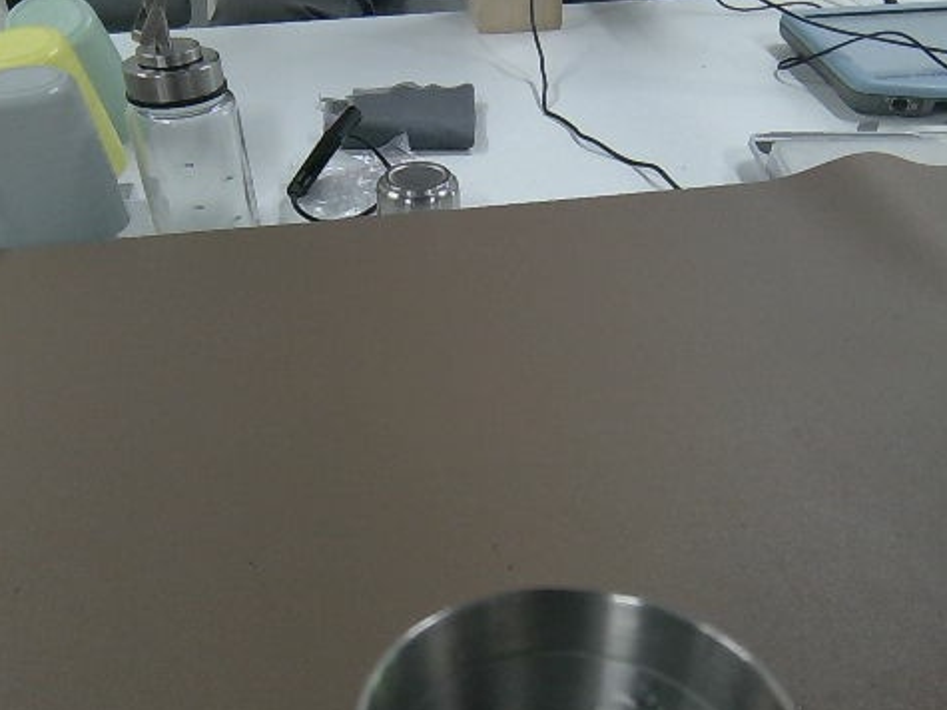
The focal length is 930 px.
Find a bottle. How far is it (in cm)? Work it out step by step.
Position in the image: (182, 108)
Edge pixels: (127, 114), (229, 93)
Size in the image = √((229 - 127)² + (114 - 93)²) = 104 px
Physical size ≈ 5.3 cm
Distance = focal length · physical size / size in the image = 930 · 5.3 / 104 = 47.4 cm
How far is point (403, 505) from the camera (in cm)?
31.4
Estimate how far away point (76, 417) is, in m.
0.351
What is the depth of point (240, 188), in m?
0.512
